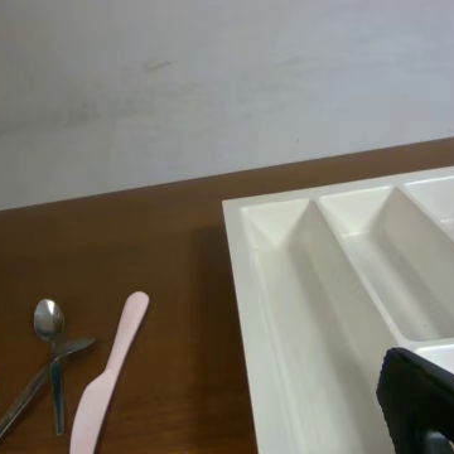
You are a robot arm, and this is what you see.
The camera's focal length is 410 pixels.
Prompt: Would the tray near (430,260) be cut away before the middle if you cropped the photo bit by bit from its right side? Format: JSON
Response: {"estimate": "yes"}

Prompt: Scanning the image from right to left, would you reach the pink knife near (93,402) after or before the gripper? Format: JSON
Response: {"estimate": "after"}

Prompt: Which sideways error, right or left from the camera's view, does the spoon near (49,317) have when the gripper is the reference? Format: JSON
Response: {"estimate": "left"}

